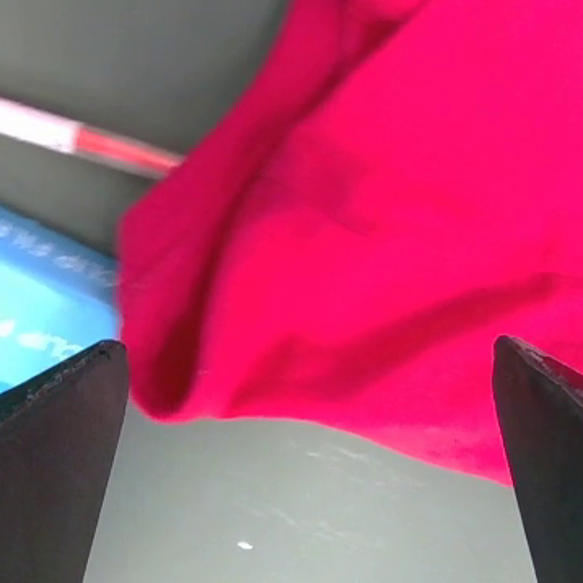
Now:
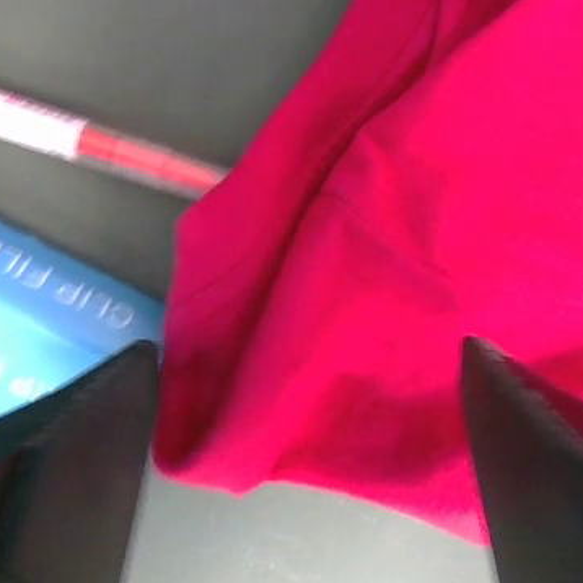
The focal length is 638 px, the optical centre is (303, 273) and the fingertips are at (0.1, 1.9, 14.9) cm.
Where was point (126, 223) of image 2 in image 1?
[109, 204]
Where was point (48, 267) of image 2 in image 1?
[49, 243]
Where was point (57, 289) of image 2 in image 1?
[59, 257]
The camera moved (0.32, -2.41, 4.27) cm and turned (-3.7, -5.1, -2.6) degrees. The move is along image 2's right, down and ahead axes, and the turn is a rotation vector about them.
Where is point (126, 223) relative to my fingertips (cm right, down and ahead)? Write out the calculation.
In image 1: (109, 204)
Lens distortion: small
With the camera's turn undone = (109, 204) rotated by (3.7, 5.1, 2.6) degrees = (172, 157)
Disparity in y = 157 − 223 = -66 px
Pixels from centre = 157 − 273 = -116 px
Depth = (focal length × move down − pixels from centre × move ahead) ÷ disparity = (638 × (-2.41) − (-116) × 4.27) ÷ (-66) = (-1537.58 − (-495.32)) ÷ (-66) = -1042.26 ÷ (-66) = 15.8 cm
Right of the camera = (x − centre x) × depth ÷ focal length = (126 − 303) × 15.8 ÷ 638 = -4.4 cm
Down from the camera = (y − centre y) × depth ÷ focal length = (223 − 273) × 15.8 ÷ 638 = -1.2 cm
From the fingertips = (right, down, depth) − fingertips = (-4.4, -1.2, 15.8) − (0.1, 1.9, 14.9) = (-4.5, -3.1, 0.9) cm
If I closed now, would that point be between the fingertips? no
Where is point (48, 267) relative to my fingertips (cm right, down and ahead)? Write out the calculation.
In image 1: (49, 243)
Lens distortion: small
With the camera's turn undone = (49, 243) rotated by (3.7, 5.1, 2.6) degrees = (114, 193)
Disparity in y = 193 − 267 = -74 px
Pixels from centre = 193 − 273 = -80 px
Depth = (focal length × move down − pixels from centre × move ahead) ÷ disparity = (638 × (-2.41) − (-80) × 4.27) ÷ (-74) = (-1537.58 − (-341.6)) ÷ (-74) = -1195.98 ÷ (-74) = 16.2 cm
Right of the camera = (x − centre x) × depth ÷ focal length = (48 − 303) × 16.2 ÷ 638 = -6.5 cm
Down from the camera = (y − centre y) × depth ÷ focal length = (267 − 273) × 16.2 ÷ 638 = -0.2 cm
From the fingertips = (right, down, depth) − fingertips = (-6.5, -0.2, 16.2) − (0.1, 1.9, 14.9) = (-6.6, -2.1, 1.3) cm
If I closed now, would that point be between the fingertips? no
